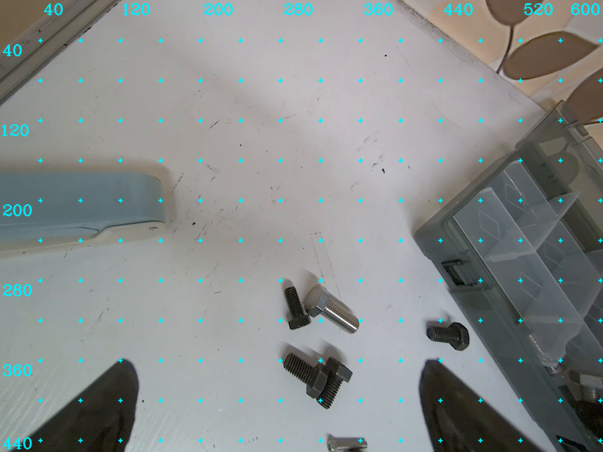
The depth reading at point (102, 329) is 8.0 in.
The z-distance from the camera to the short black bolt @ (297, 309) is 9.8 in.
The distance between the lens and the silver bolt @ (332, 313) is 10.1 in.
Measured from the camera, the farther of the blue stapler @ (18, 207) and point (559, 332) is point (559, 332).
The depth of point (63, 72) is 9.2 in.
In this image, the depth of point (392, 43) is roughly 15.7 in.
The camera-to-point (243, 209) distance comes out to 10.4 in.
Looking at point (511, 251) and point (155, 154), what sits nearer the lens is point (155, 154).
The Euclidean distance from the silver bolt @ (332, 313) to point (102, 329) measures 7.2 in.
